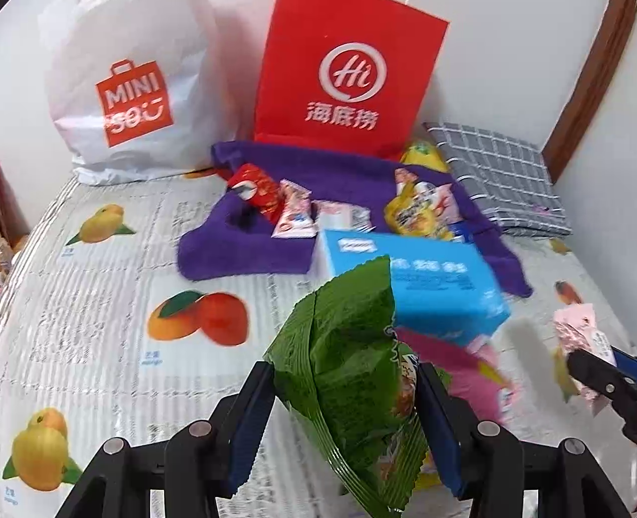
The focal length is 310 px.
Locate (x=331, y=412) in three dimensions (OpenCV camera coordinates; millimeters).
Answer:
(4, 50, 92)

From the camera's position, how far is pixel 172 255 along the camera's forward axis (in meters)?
0.269

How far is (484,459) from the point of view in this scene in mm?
57

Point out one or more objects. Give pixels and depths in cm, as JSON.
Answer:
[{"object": "red paper bag", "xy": [348, 68], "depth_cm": 34.0}, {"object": "yellow bag", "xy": [414, 213], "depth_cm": 31.5}, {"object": "purple towel", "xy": [248, 248], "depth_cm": 25.2}, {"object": "white Miniso plastic bag", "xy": [133, 78], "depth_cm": 25.7}, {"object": "green snack bag", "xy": [348, 374], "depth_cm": 9.2}, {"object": "blue box", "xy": [419, 278], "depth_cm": 21.8}]

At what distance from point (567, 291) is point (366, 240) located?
37.4cm

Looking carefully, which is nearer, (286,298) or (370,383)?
(370,383)

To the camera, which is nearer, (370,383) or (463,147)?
(370,383)

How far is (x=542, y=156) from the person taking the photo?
565mm

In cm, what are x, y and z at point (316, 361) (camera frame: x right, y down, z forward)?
(-0.1, 3.3, 9.7)

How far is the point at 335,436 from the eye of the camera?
9.1 cm

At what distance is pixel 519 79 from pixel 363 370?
27.21 inches

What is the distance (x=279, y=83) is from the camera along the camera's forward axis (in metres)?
0.346

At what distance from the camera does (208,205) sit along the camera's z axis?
333 millimetres

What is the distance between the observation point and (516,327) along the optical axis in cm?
28.5

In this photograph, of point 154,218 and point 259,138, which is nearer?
point 154,218

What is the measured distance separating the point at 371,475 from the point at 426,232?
0.265 m

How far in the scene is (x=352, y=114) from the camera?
390 millimetres

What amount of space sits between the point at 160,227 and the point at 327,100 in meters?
0.259
